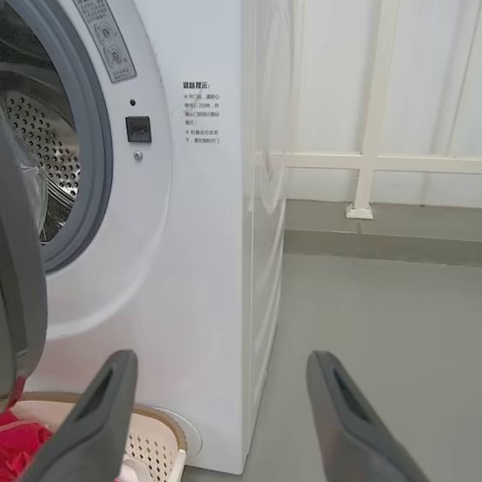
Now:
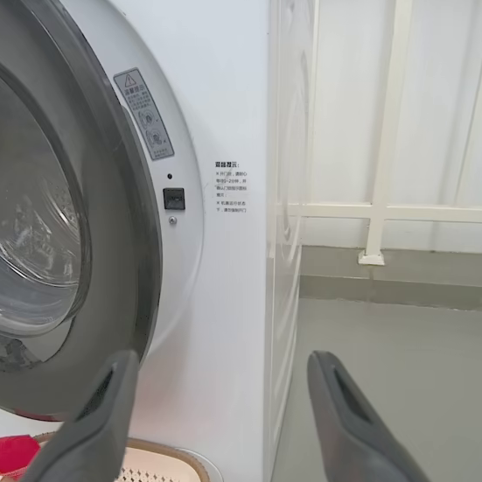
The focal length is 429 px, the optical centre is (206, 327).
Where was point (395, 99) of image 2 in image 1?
[388, 37]
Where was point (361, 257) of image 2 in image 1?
[349, 211]
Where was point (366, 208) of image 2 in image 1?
[356, 158]
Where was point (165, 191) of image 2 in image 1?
[128, 120]
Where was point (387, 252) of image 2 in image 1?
[375, 206]
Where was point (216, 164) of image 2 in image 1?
[184, 86]
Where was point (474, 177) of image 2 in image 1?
[468, 125]
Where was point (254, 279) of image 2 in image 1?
[229, 222]
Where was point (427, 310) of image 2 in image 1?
[415, 265]
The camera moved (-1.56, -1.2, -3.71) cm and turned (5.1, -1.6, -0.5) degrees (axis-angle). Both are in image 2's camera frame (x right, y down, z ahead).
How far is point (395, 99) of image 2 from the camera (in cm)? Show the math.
In image 1: (388, 37)
Lens distortion: too large to triangulate
Estimated depth ≈ 108.1 cm
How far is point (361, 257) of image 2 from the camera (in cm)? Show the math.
In image 1: (349, 211)
Lens distortion: small
With the camera's turn undone = (349, 211) rotated by (-5.1, 1.6, 0.5) degrees = (360, 251)
Parallax in y = 251 - 257 = -6 px, too small to triangulate
Estimated depth ≈ 130.5 cm
